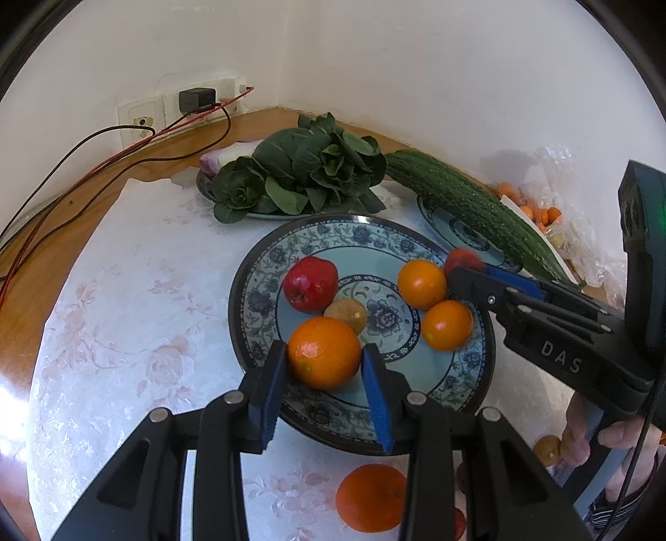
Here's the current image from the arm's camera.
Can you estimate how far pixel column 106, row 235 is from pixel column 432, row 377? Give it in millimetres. 296 mm
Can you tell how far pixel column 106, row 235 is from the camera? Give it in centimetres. 17.7 cm
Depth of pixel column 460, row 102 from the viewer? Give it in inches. 13.8 in
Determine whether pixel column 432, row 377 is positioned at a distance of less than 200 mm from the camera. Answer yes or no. Yes
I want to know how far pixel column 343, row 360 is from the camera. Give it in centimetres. 10.7 cm
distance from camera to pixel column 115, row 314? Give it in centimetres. 13.1 cm
